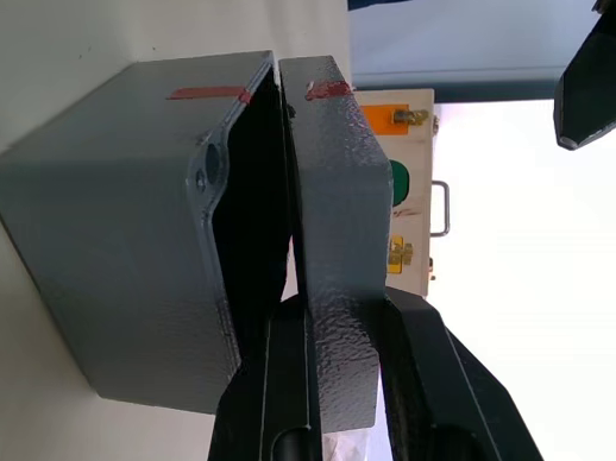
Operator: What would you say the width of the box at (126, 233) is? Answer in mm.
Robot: 71 mm
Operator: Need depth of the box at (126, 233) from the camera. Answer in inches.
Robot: 3.2 in
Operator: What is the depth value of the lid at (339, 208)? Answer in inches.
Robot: 3.3 in
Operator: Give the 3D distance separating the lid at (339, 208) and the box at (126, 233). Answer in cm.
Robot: 3.8 cm
